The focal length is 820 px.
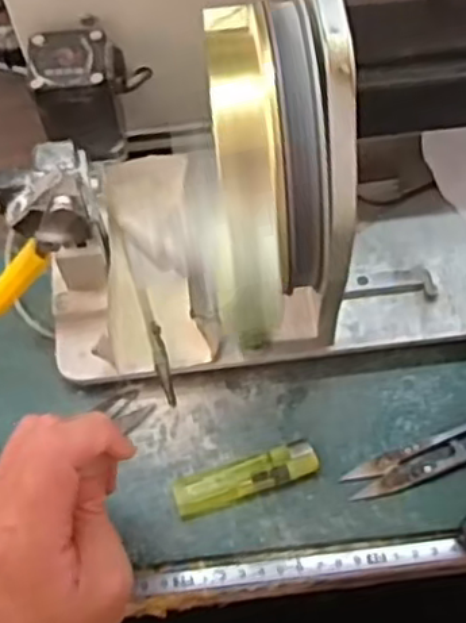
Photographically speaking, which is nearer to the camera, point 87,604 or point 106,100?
point 87,604

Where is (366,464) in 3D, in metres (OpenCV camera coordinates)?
(0.072, 0.082, 0.436)

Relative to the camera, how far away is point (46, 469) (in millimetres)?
331

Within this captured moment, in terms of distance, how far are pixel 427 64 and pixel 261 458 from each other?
221mm

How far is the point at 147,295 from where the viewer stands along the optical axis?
0.467m

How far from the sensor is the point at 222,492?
0.428 m

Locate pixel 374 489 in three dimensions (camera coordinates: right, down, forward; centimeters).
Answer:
(7.5, 9.5, 42.9)

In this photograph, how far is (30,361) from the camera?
1.557 feet

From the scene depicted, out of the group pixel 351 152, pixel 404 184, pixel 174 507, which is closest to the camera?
pixel 351 152

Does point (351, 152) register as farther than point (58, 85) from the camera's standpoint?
No

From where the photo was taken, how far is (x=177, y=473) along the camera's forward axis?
0.440m

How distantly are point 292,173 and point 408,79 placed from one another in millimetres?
149

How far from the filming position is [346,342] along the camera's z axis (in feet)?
1.476

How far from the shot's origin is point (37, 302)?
49.2 centimetres

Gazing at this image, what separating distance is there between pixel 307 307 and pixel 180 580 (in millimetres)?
155

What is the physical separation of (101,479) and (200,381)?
121mm

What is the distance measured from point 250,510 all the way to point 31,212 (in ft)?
0.617

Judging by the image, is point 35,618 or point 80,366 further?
point 80,366

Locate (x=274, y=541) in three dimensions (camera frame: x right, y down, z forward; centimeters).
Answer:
(2.2, 11.9, 41.8)

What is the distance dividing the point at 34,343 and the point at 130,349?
0.216 ft

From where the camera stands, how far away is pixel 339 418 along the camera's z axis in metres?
0.453

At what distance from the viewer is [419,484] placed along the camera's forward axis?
0.431 meters

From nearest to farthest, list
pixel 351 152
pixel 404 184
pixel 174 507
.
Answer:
pixel 351 152
pixel 174 507
pixel 404 184
